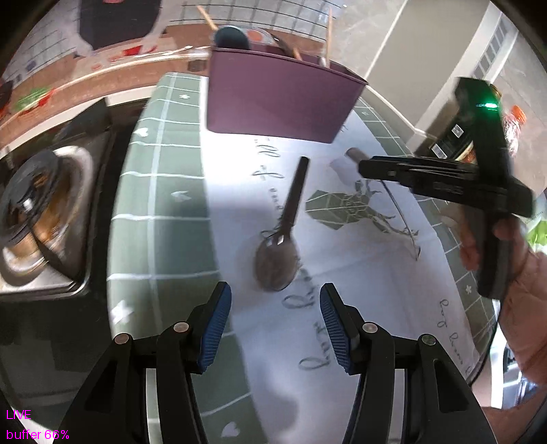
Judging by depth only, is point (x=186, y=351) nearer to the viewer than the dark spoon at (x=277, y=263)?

Yes.

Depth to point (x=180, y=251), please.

14.4 centimeters.

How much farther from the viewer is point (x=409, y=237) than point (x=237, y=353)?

10.4 centimeters.

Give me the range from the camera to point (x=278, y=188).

20.7 centimeters.

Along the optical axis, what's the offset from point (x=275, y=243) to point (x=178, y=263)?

-3.6 centimeters.

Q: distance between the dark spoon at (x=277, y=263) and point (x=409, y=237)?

17.8 centimeters.

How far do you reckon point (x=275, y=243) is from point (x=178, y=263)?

7.9 centimeters.

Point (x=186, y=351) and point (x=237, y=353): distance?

6.6 centimeters.

